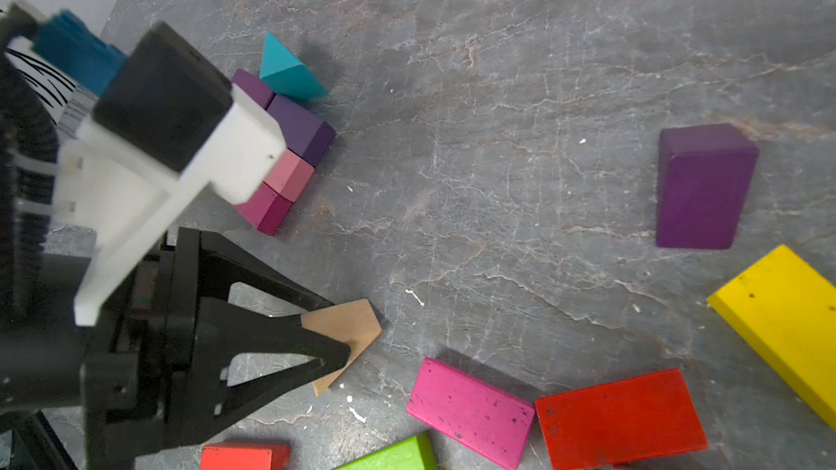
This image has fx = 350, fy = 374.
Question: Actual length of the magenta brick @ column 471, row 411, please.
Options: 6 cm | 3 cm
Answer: 6 cm

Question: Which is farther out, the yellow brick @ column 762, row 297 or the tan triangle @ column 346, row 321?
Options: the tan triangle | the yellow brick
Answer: the tan triangle

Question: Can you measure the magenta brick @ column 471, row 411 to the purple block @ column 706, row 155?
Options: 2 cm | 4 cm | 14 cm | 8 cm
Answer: 14 cm

